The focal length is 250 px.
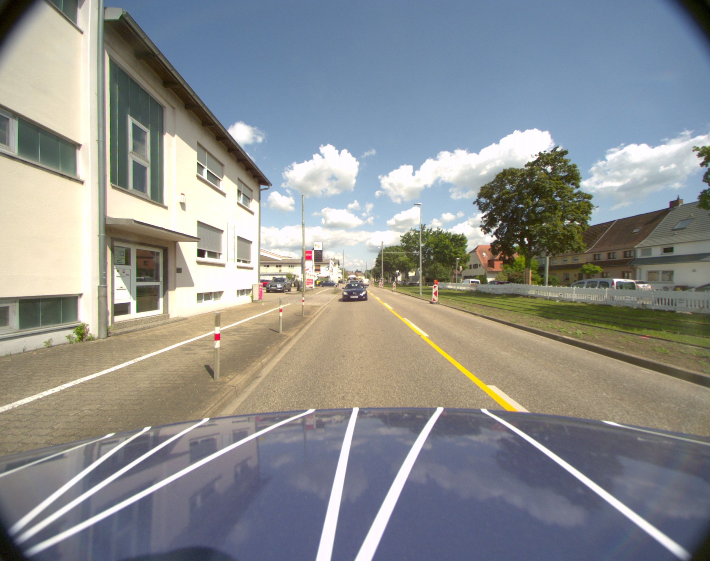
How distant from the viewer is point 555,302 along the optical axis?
18.0m

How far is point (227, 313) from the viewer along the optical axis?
10.9 meters

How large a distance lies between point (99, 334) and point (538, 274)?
158 ft

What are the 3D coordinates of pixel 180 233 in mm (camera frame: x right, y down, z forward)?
(-5978, -1696, 8487)

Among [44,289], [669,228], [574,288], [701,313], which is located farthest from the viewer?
[669,228]

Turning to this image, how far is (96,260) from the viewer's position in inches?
214

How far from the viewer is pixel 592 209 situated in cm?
2107

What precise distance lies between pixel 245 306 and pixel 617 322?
16575 mm

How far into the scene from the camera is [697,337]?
7.12 meters

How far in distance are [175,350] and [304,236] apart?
78.1 feet

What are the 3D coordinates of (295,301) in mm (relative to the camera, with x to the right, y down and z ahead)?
(-4415, 1286, 17962)

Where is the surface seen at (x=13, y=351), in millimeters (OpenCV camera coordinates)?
(-5952, 1185, 4320)

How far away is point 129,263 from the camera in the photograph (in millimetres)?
6715

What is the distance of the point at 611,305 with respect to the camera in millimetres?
14342

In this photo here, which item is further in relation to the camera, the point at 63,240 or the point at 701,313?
the point at 701,313

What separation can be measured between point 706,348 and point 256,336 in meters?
11.4

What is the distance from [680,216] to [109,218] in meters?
47.9

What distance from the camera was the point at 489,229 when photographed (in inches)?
1055

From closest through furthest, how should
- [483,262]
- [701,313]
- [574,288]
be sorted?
[701,313], [574,288], [483,262]

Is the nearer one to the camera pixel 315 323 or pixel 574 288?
pixel 315 323

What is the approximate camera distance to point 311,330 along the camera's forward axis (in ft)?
27.6

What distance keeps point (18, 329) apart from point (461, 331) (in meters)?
10.0

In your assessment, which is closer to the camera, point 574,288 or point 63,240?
point 63,240
